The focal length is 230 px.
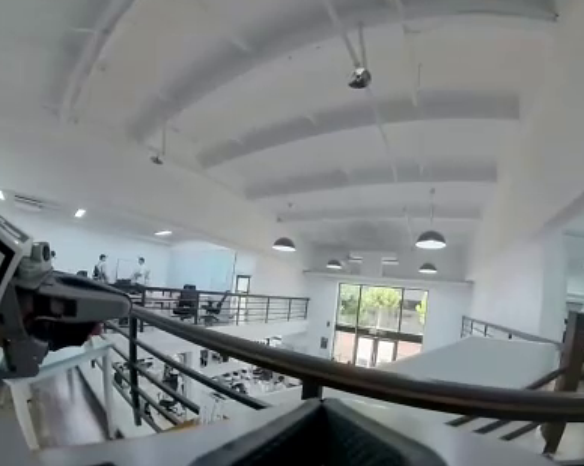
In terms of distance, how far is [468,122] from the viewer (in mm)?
2489

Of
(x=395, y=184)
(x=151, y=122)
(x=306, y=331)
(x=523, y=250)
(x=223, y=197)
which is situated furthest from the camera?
(x=306, y=331)

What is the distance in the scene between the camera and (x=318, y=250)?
7.320 meters

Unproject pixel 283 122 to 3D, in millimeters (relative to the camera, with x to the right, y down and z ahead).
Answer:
(-158, -1737, 3545)

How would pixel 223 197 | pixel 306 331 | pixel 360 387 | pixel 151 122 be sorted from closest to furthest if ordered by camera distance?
pixel 360 387, pixel 151 122, pixel 223 197, pixel 306 331

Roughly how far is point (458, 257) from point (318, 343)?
5284 mm

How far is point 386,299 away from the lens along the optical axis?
6541 millimetres

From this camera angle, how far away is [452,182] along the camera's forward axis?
3541 millimetres

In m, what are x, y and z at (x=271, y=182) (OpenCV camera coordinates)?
(-0.488, -1.197, 5.506)

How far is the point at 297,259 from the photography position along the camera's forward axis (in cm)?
683.4

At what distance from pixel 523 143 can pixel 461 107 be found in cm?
92.7

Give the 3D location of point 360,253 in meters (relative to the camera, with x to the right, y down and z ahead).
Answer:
(2.108, 0.593, 6.807)

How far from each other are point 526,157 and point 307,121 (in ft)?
9.987

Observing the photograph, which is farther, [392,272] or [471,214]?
[392,272]

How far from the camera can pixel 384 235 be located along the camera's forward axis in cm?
624.7

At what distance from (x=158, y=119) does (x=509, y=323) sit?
20.903 feet

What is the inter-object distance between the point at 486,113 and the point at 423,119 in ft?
2.722

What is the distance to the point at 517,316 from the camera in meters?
2.221

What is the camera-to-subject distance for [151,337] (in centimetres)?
378.7

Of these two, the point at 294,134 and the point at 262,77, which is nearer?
the point at 262,77

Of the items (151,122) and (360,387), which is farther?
(151,122)

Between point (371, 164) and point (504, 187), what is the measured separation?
238.6 cm

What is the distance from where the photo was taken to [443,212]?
15.050ft
